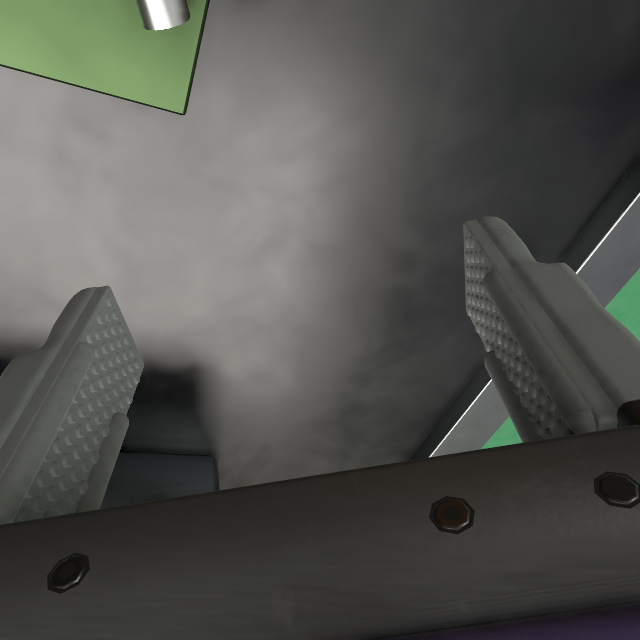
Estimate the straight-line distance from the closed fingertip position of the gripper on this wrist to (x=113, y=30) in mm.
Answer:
163

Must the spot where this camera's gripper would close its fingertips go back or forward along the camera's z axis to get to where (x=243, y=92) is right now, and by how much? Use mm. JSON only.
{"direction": "forward", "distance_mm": 129}

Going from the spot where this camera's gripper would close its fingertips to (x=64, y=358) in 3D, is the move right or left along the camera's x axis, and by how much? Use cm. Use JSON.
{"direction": "left", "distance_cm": 4.8}

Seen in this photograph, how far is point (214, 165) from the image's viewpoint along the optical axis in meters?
0.307

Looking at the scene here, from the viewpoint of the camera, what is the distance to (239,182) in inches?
12.45

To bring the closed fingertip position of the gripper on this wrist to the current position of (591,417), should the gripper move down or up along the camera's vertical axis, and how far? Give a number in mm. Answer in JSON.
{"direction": "down", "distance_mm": 21}

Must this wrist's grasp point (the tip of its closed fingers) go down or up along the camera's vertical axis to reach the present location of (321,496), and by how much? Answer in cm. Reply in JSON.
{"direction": "down", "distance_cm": 2.7}

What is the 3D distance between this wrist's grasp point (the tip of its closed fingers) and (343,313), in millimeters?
250

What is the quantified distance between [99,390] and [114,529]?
0.237ft

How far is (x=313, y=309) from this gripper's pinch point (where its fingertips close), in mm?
240

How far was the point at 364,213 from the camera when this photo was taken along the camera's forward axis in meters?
0.346

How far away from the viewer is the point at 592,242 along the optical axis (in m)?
0.379

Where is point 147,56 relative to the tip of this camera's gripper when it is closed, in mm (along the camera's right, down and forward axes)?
(-69, -110, 90)

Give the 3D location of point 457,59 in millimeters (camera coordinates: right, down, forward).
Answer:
(73, -138, 291)

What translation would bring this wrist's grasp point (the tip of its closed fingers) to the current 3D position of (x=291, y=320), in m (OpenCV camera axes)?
(-0.013, 0.007, 0.244)

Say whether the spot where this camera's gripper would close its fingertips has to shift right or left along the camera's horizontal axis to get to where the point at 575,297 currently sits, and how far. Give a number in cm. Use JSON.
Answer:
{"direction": "right", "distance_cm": 5.6}

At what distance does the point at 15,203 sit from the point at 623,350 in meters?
0.309

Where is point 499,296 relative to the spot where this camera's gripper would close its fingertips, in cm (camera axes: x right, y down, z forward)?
(4.4, 0.1, -4.0)

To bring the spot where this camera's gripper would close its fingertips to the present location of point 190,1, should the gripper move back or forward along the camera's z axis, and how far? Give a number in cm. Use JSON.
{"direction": "forward", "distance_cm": 7.9}

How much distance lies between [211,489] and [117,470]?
0.077 metres
